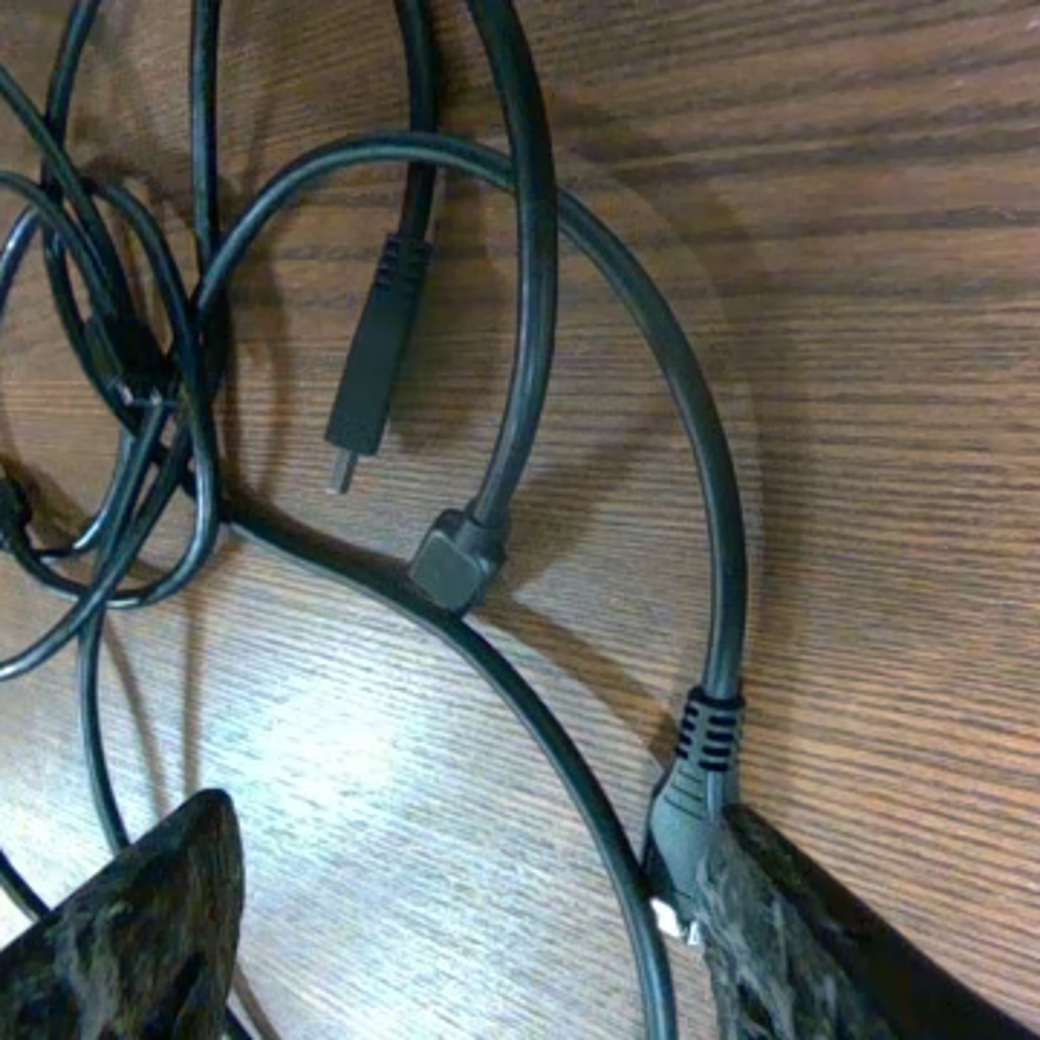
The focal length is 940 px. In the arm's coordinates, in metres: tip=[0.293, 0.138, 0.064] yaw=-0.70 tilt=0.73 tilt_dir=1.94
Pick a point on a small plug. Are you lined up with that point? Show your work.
Small plug: pixel (379, 345)
Spot straight below the gripper: (758, 697)
Error right in the image ≈ -0.077 m
Error up in the image ≈ 0.059 m
Image right, in the arm's axes = (cos(yaw), sin(yaw)) = (cos(-0.70), sin(-0.70)) = (0.765, -0.644)
Image up, in the arm's axes = (-sin(yaw), cos(yaw)) = (0.644, 0.765)
Move = error right × image right + error up × image up = -0.077 × (0.765, -0.644) + 0.059 × (0.644, 0.765) = (-0.021, 0.095) m
New position = tip + move = (0.293, 0.138) + (-0.021, 0.095) = (0.272, 0.233) m
Distance to move = √((-0.021)² + 0.095²) = 0.097 m
Lined up (within 0.02 m)? 0.097 ≥ 0.02, so no
